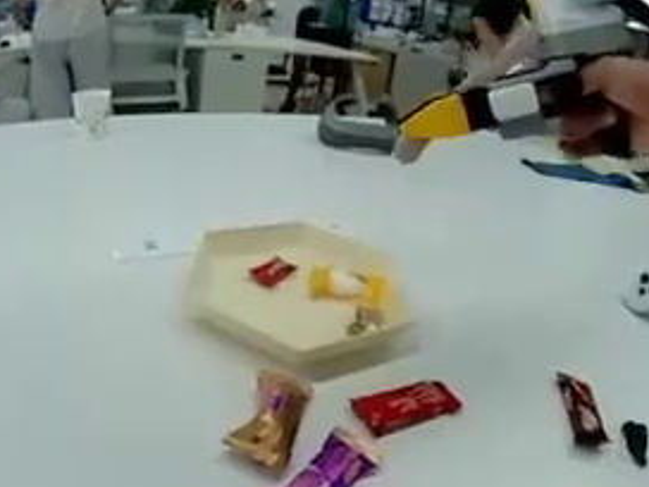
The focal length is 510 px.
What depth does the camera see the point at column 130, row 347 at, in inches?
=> 14.6 in
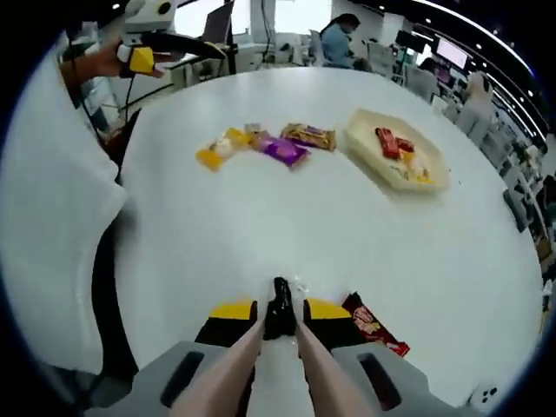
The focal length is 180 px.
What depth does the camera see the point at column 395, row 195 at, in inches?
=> 8.4 in
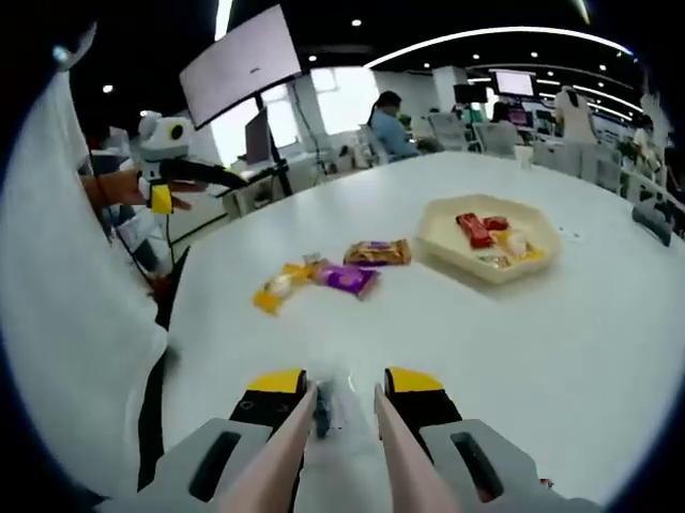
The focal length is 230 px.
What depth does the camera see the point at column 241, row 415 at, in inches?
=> 2.4 in
